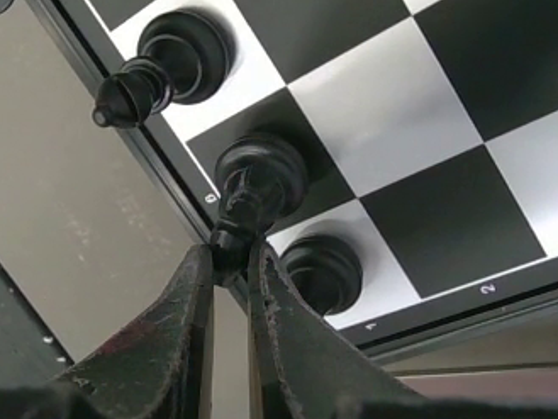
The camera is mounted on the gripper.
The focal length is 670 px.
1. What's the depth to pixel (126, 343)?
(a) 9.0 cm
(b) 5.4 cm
a
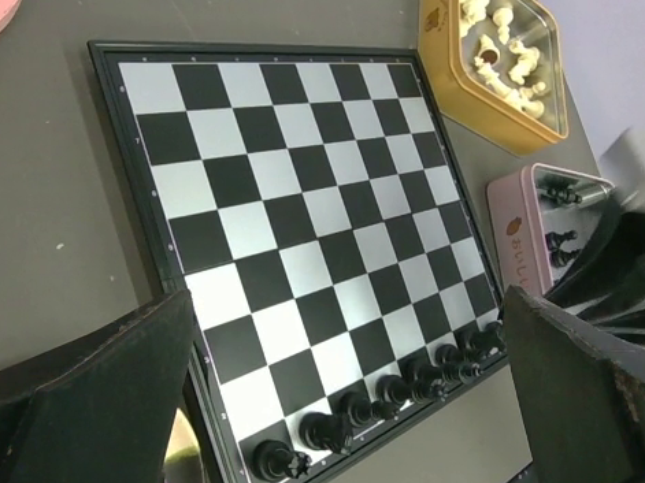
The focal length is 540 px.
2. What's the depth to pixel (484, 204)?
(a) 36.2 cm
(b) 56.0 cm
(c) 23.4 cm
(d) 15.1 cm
b
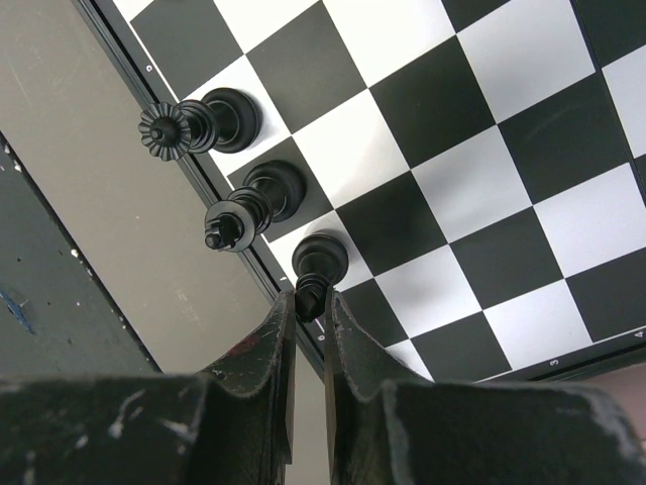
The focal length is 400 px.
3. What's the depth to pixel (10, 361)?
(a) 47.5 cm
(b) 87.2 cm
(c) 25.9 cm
c
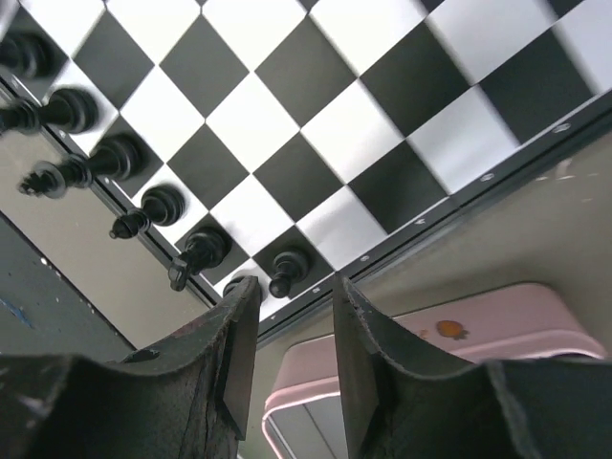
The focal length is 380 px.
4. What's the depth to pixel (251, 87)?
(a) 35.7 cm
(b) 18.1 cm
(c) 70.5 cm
b
